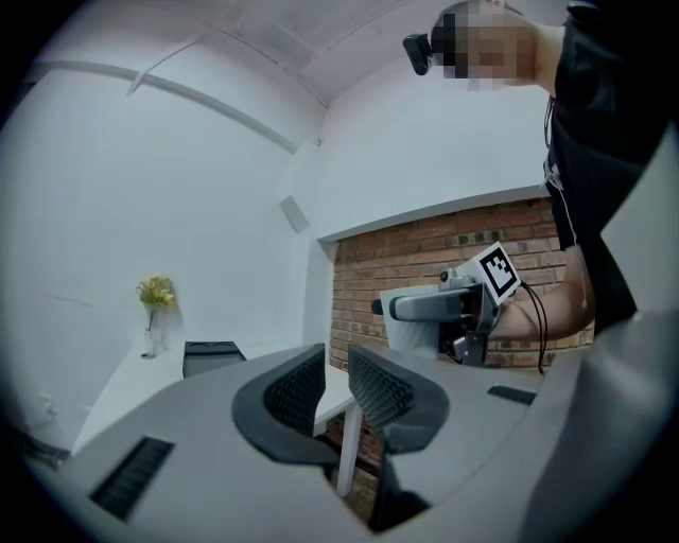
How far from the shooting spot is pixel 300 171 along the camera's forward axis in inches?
35.31

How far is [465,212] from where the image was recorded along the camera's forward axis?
56.3 centimetres

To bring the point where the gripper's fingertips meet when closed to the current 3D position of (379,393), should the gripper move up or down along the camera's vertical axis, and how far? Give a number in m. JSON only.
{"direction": "down", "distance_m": 0.019}

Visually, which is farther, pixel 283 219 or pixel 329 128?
pixel 329 128

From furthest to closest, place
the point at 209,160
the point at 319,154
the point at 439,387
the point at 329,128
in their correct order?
the point at 329,128
the point at 319,154
the point at 209,160
the point at 439,387

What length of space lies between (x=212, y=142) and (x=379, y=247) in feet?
3.646

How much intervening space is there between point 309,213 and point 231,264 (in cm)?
52.1

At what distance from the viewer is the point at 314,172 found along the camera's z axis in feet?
3.204

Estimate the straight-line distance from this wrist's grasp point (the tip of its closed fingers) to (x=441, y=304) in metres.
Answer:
0.098

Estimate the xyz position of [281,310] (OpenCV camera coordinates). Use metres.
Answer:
(-0.342, 0.243, 0.904)

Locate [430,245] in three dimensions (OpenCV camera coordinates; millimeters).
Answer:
(405, -107, 655)

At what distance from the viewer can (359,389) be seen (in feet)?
0.312

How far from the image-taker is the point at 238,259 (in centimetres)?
74.4

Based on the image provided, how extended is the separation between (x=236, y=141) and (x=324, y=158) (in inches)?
24.36

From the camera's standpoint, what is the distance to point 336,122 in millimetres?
1088

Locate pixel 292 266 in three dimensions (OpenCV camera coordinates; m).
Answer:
(-0.292, -0.017, 0.968)

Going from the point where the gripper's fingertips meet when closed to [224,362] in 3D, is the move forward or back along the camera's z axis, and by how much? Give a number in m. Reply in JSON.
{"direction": "forward", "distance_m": 0.308}

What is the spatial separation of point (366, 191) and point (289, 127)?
2.784 feet

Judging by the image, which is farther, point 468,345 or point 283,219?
point 283,219

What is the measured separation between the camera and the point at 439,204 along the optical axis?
524 mm

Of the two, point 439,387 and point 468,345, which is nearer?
point 439,387

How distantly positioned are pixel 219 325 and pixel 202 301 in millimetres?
138

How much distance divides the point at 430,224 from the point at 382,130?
2.088 feet

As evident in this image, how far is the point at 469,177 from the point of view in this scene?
44.8cm

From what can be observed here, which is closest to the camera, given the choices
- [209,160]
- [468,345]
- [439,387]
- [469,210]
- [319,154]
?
[439,387]

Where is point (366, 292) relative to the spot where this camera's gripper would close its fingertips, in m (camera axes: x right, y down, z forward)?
(0.136, 0.068, 0.728)

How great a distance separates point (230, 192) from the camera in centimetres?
71.5
